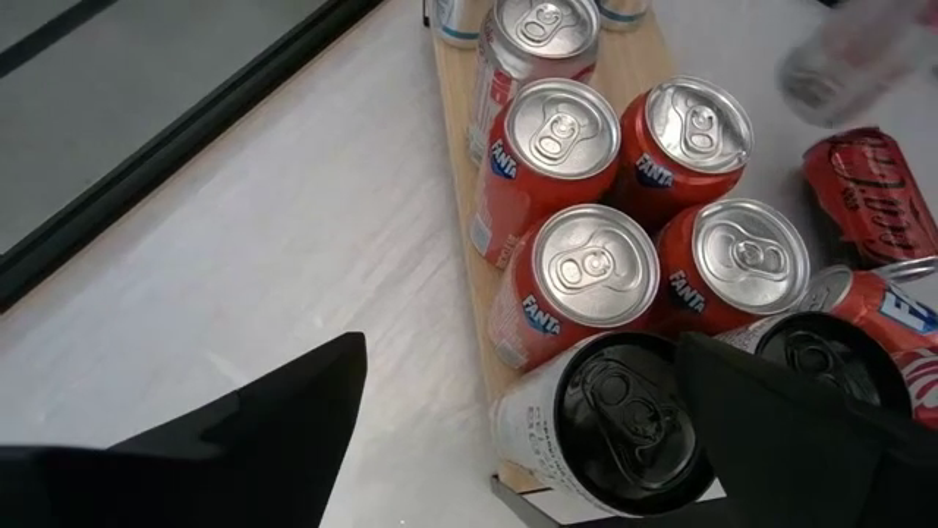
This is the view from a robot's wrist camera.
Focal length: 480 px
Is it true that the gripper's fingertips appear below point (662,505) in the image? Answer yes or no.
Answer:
no
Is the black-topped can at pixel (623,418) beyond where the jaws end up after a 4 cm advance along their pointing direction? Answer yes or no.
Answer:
no
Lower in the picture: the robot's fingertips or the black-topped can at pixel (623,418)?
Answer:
the black-topped can at pixel (623,418)
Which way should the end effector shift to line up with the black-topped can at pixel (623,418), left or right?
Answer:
right
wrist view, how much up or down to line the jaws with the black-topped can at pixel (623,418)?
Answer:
down: 3.7 cm
